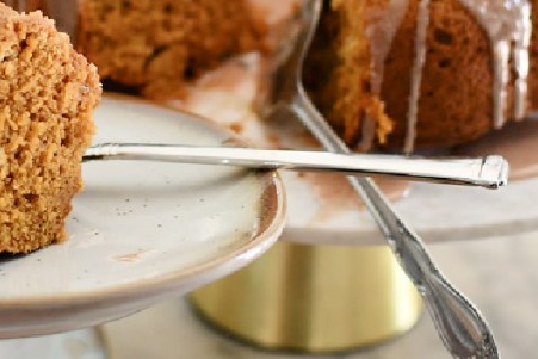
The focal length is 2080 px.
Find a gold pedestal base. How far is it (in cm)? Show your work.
Pixel: (313, 298)
Opposite edges: (192, 303), (418, 296)
Span in the image = √((418 - 192)² + (303 - 296)²) = 226 px
Real span ≈ 7.7 cm
Depth = focal length · real span / span in the image = 2080 · 7.7 / 226 = 70.9 cm
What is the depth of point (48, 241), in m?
0.592
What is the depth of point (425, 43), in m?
0.735
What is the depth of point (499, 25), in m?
0.735
